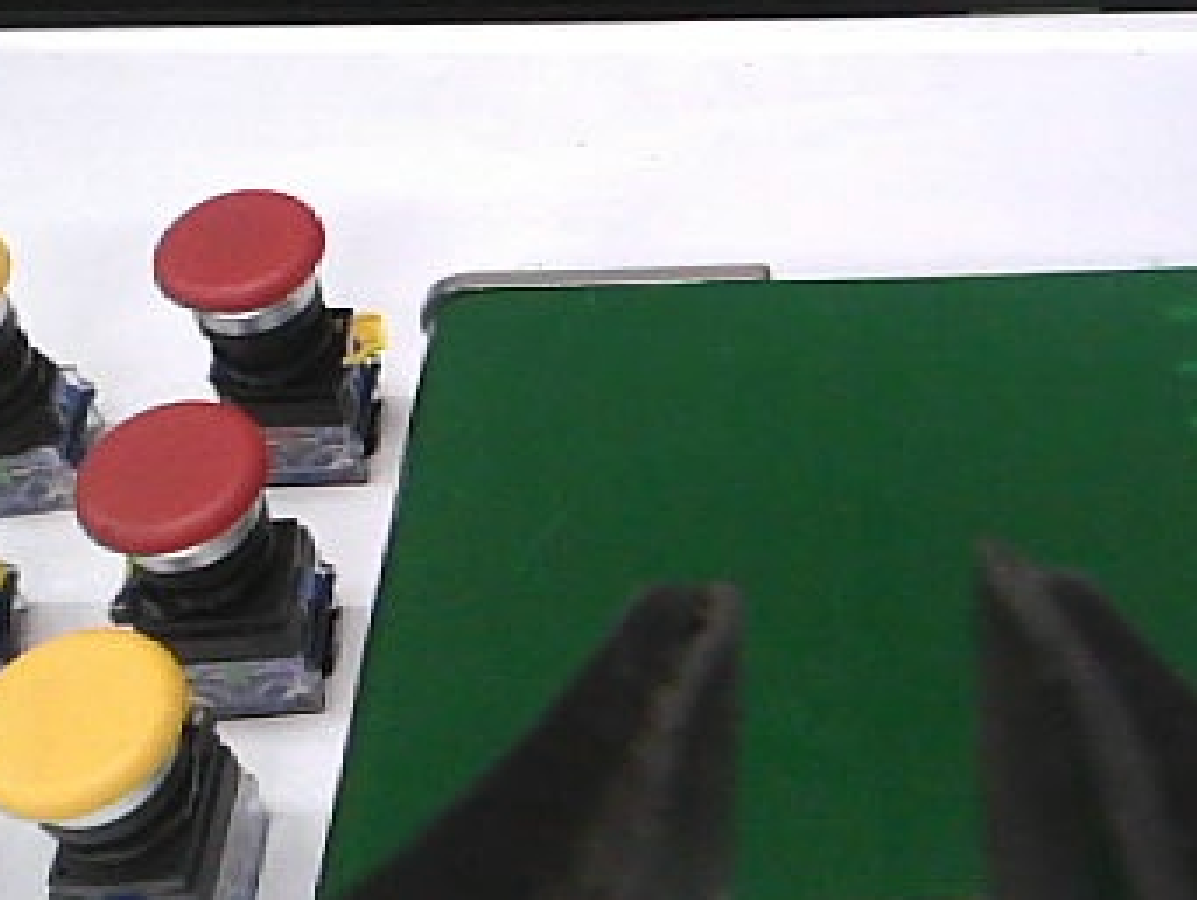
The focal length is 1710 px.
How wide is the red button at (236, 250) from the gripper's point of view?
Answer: My estimate is 38 mm.
